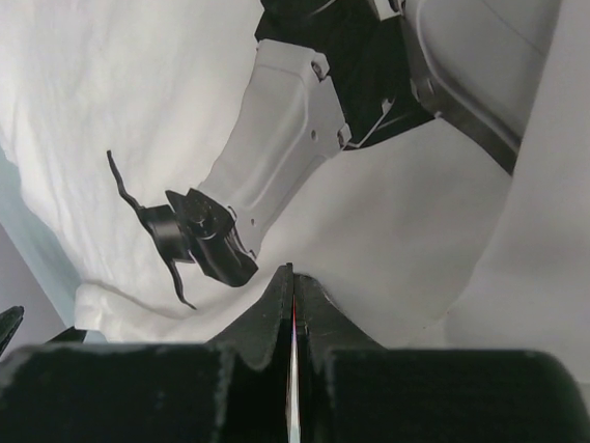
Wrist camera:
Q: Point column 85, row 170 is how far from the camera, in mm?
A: About 284 mm.
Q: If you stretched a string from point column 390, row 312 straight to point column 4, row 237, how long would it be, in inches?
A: Close to 26.8 in.
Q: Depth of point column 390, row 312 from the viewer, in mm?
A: Looks like 153 mm.
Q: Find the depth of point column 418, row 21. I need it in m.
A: The depth is 0.101 m.
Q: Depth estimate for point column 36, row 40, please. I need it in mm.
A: Maybe 240 mm.
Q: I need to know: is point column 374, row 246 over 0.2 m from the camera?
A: no
